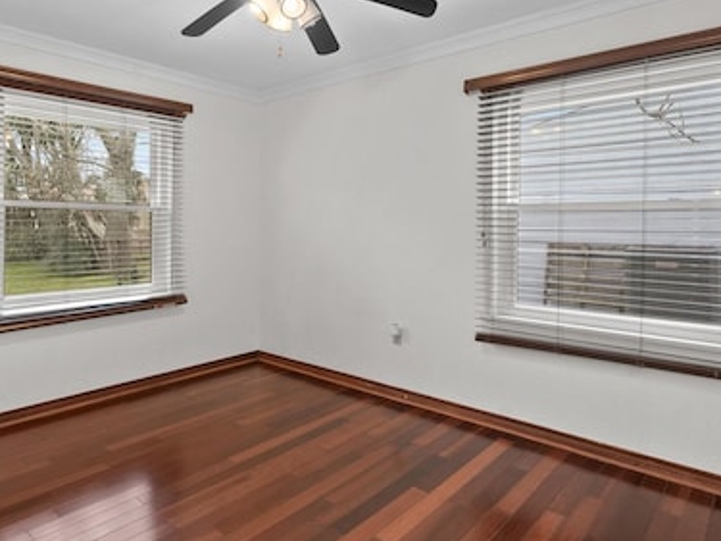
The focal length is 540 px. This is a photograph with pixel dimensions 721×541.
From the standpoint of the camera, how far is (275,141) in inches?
174

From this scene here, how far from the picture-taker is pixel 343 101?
12.9 feet

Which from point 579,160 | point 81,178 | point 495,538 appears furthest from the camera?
point 81,178

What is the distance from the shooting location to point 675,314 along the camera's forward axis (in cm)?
271

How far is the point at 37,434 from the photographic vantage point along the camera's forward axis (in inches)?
120

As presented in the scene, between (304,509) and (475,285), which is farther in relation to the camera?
(475,285)

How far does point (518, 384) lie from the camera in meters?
3.22

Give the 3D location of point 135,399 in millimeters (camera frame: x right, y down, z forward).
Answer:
(-1506, 845, 3637)

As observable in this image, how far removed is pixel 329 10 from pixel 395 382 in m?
2.40

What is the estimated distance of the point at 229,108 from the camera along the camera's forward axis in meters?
4.27

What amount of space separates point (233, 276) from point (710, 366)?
3.25 m

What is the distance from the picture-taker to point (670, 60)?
8.49 ft

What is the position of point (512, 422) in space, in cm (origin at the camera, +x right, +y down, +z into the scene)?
(86, 85, 323)

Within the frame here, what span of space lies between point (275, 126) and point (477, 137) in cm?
188

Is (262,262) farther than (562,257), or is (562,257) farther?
(262,262)

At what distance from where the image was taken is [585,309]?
118 inches

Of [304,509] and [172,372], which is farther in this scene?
[172,372]

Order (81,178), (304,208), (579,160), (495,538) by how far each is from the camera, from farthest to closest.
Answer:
(304,208) → (81,178) → (579,160) → (495,538)

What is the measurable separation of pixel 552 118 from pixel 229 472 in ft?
8.20

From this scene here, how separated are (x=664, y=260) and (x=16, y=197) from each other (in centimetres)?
359

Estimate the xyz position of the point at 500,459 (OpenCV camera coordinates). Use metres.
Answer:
(0.70, 0.93, 2.86)

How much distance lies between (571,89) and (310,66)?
184 centimetres

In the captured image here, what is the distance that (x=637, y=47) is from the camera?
262 centimetres
